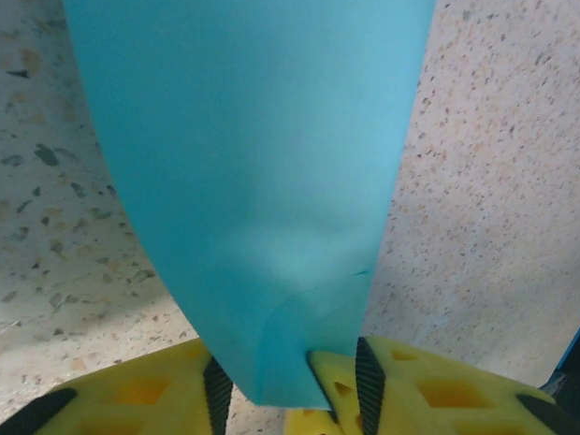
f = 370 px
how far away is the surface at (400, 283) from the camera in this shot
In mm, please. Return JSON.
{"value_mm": 175}
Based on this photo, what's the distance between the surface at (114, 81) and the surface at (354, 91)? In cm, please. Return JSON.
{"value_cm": 6.5}
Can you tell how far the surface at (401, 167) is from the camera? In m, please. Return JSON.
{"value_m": 0.141}
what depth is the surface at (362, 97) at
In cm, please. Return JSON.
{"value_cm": 11.0}
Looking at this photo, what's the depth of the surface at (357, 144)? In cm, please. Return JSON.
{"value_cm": 11.5}
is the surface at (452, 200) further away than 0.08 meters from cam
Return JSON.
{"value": true}
